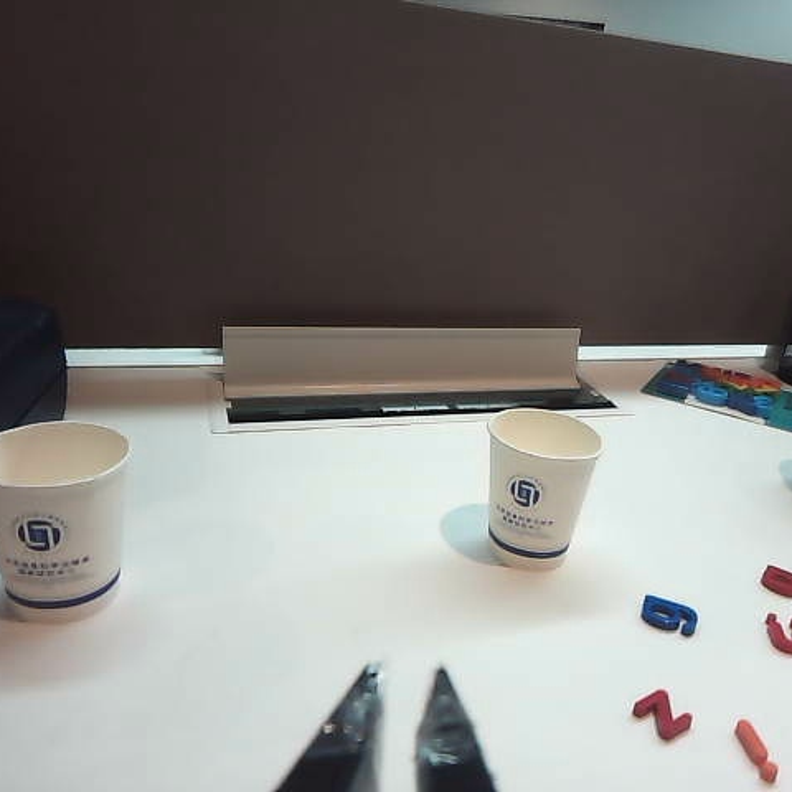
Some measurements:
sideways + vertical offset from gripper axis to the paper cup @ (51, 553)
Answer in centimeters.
Left 20.0 cm, then down 16.4 cm
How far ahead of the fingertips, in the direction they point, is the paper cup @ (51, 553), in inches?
8.5 in
